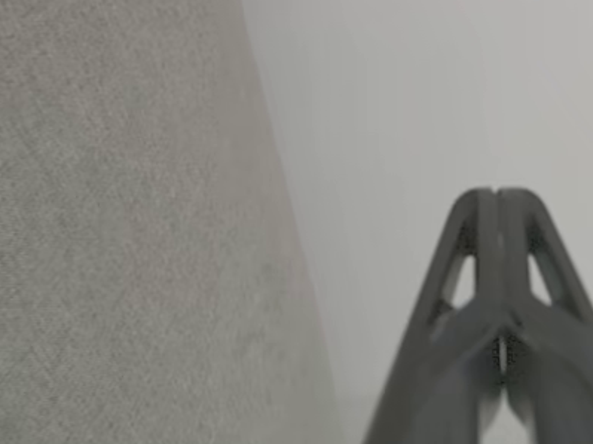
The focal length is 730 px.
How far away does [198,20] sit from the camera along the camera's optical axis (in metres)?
0.32

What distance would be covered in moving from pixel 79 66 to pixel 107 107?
0.02 m

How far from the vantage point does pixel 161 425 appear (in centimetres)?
29.6

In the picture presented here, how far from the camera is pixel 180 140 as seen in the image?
0.996 ft

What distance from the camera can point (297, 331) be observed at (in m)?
0.44

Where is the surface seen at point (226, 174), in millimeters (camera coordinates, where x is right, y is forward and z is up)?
(-29, 342, 22)

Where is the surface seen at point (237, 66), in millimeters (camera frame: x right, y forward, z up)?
(-28, 355, 74)

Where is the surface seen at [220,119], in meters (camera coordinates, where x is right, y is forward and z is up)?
(-0.033, 0.339, 0.046)

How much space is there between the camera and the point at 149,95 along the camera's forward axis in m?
0.28

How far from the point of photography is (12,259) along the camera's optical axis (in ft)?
0.75

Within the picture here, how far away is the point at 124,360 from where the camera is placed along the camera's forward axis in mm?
275

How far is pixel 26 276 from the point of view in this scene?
0.766ft

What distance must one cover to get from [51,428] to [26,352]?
0.03m

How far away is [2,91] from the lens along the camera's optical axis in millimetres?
222
